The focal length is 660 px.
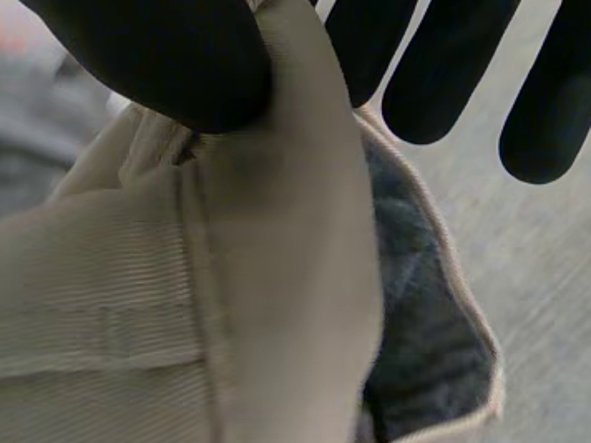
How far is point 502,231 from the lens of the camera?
68.1 cm

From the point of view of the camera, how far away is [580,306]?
0.628m

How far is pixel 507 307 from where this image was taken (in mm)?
662

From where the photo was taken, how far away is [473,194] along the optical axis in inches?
27.70

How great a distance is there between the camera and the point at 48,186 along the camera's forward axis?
1.627ft

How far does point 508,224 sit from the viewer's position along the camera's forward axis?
2.223 feet

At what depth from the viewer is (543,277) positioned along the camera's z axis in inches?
25.59

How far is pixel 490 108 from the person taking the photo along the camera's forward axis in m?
0.714

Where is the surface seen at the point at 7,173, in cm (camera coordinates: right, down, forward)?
(-20.8, -3.6, 48.4)

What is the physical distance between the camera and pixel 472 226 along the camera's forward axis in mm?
697

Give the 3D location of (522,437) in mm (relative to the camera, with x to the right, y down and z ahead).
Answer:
(217, 206, 631)
